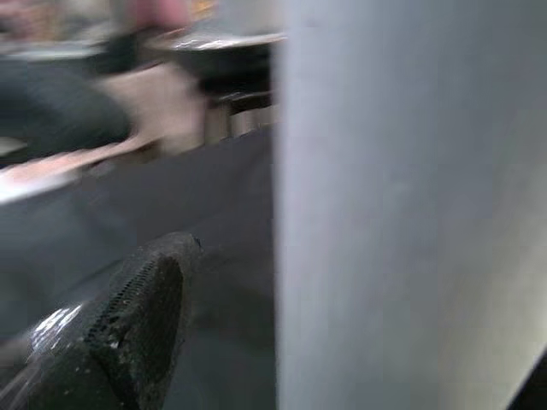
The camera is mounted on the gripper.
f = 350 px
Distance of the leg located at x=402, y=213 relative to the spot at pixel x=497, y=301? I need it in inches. 1.2 in
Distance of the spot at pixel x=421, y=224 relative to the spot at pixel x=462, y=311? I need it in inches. 0.9 in
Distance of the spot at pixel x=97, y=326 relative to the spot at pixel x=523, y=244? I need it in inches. 2.9 in
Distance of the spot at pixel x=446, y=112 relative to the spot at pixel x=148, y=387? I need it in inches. 2.7 in
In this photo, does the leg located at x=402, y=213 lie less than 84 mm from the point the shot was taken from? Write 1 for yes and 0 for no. 1
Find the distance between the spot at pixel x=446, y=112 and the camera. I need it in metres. 0.044 m
